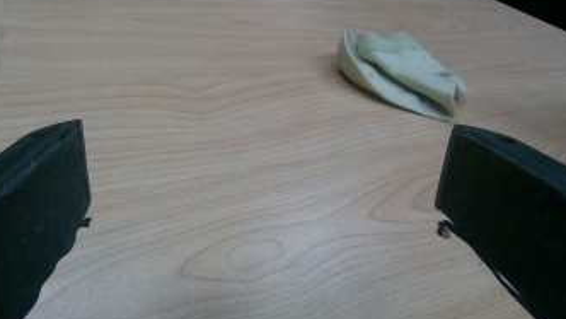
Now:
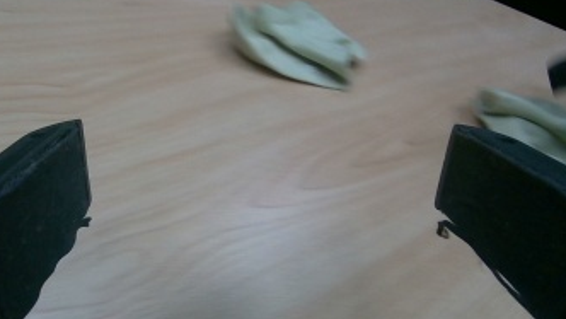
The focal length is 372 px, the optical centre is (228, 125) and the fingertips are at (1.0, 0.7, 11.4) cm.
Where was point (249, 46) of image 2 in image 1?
[357, 71]
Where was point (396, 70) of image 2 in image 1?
[498, 108]
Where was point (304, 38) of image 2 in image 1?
[407, 68]
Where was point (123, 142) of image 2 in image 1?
[249, 145]
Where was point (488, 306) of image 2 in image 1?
out of view
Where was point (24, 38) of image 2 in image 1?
[154, 45]
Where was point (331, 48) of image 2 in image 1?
[434, 80]
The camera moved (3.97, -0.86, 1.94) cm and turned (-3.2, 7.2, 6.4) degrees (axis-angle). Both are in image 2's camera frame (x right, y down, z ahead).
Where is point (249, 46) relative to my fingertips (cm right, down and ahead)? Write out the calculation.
Match in image 1: (357, 71)
Lens distortion: small
With the camera's turn undone = (357, 71) rotated by (3.2, -7.2, -6.4) degrees = (300, 41)
Parallax in x = 300 − 249 = 51 px
Pixels from centre = 300 − 228 = 72 px
Depth = (focal length × move right − pixels from centre × move ahead) ÷ parallax = (372 × 3.97 − 72 × 1.94) ÷ 51 = (1476.84 − 139.68) ÷ 51 = 1337.16 ÷ 51 = 26.2 cm
Right of the camera = (x − centre x) × depth ÷ focal length = (249 − 228) × 26.2 ÷ 372 = 1.5 cm
Down from the camera = (y − centre y) × depth ÷ focal length = (46 − 125) × 26.2 ÷ 372 = -5.6 cm
From the fingertips = (right, down, depth) − fingertips = (1.5, -5.6, 26.2) − (1.0, 0.7, 11.4) = (0.5, -6.3, 14.8) cm
If I closed now, would that point be between the fingertips? no
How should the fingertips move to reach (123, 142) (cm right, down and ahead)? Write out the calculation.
Match in image 1: (249, 145)
Lens distortion: small
With the camera's turn undone = (249, 145) rotated by (3.2, -7.2, -6.4) degrees = (203, 124)
Parallax in x = 203 − 123 = 80 px
Pixels from centre = 203 − 228 = -25 px
Depth = (focal length × move right − pixels from centre × move ahead) ÷ parallax = (372 × 3.97 − (-25) × 1.94) ÷ 80 = (1476.84 − (-48.5)) ÷ 80 = 1525.34 ÷ 80 = 19.1 cm
Right of the camera = (x − centre x) × depth ÷ focal length = (123 − 228) × 19.1 ÷ 372 = -5.4 cm
Down from the camera = (y − centre y) × depth ÷ focal length = (142 − 125) × 19.1 ÷ 372 = 0.9 cm
From the fingertips = (right, down, depth) − fingertips = (-5.4, 0.9, 19.1) − (1.0, 0.7, 11.4) = (-6.4, 0.2, 7.7) cm
If I closed now, would that point be between the fingertips? no
